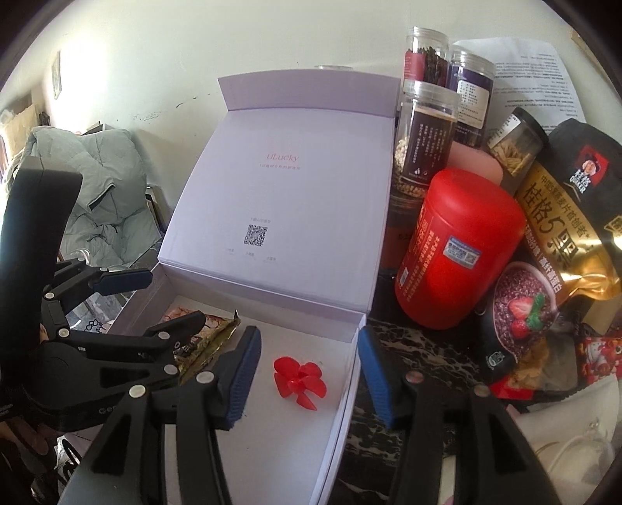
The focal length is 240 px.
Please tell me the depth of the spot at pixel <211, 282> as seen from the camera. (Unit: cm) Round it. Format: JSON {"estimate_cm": 22}
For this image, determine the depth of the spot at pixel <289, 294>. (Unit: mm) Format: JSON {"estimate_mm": 200}
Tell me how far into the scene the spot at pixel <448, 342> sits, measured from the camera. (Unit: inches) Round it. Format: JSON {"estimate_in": 9}
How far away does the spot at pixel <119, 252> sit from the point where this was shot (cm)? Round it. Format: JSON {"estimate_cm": 60}
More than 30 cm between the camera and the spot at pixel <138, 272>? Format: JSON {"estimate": false}
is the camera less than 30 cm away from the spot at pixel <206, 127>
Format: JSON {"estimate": false}
